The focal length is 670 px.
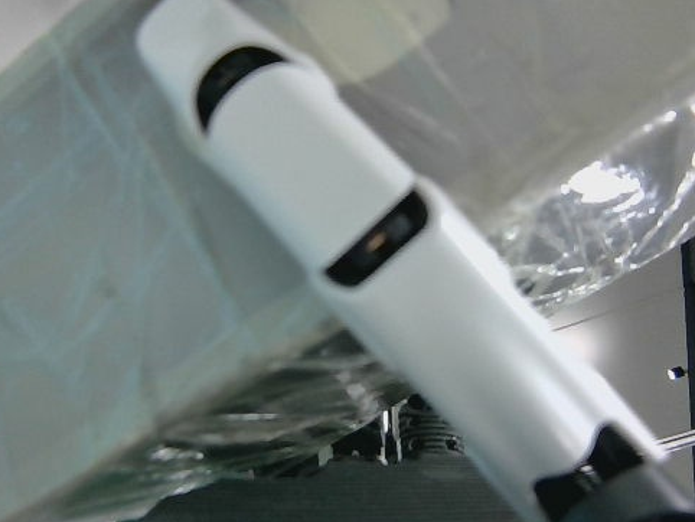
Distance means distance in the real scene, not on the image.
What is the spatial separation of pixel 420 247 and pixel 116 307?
6.8 centimetres

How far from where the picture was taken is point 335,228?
0.257 ft

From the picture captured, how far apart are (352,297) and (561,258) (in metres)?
0.059

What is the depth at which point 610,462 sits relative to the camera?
0.227 ft

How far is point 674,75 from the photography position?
0.318 feet

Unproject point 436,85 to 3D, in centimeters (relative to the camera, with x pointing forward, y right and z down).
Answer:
(10.8, 1.4, -2.8)

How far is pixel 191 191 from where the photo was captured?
0.378 feet

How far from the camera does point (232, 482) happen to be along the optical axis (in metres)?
0.105

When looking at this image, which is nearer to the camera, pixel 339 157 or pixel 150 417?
pixel 339 157

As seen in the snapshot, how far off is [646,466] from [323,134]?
52 mm

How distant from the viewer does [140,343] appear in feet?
0.385

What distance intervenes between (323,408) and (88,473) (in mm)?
44

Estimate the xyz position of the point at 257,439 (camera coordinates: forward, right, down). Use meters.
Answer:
(0.132, -0.018, 0.035)

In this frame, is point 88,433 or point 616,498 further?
point 88,433

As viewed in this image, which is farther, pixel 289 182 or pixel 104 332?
pixel 104 332

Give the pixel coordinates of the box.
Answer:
(65, 303)

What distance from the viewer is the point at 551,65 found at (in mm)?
103

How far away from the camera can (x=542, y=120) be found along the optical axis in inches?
3.97
